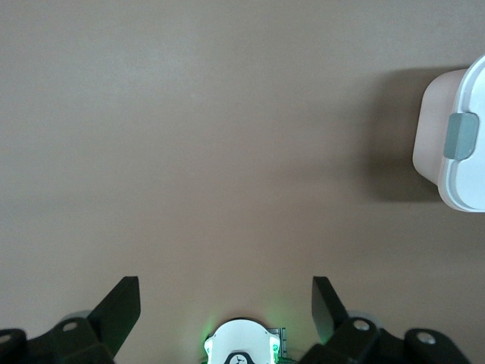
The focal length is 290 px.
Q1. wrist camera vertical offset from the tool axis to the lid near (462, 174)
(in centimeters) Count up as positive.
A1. +5.5

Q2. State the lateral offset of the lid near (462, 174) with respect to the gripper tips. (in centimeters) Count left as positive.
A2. -32.9

